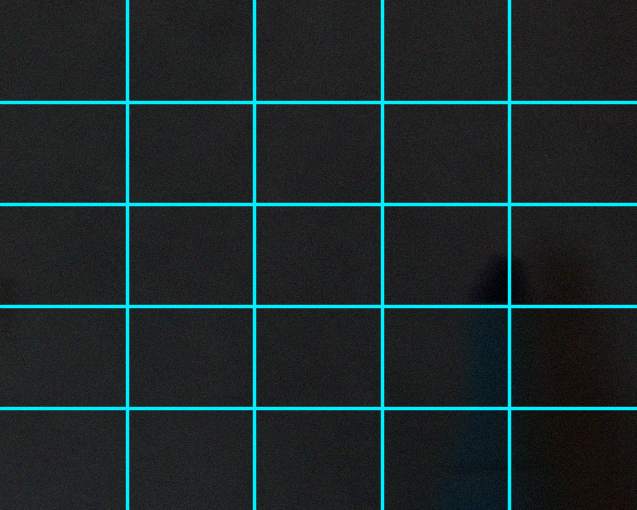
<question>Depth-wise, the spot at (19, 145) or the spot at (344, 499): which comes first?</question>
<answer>The spot at (344, 499)</answer>
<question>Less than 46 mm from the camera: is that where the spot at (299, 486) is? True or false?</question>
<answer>False</answer>
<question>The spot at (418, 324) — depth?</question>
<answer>111 mm</answer>
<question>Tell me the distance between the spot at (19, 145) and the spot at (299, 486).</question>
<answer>86 mm</answer>
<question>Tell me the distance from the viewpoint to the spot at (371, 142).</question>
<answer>122 mm</answer>
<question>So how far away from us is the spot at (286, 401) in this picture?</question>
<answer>112 mm</answer>
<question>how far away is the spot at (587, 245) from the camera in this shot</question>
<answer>107 mm</answer>
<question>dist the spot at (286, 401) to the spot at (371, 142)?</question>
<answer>41 mm</answer>
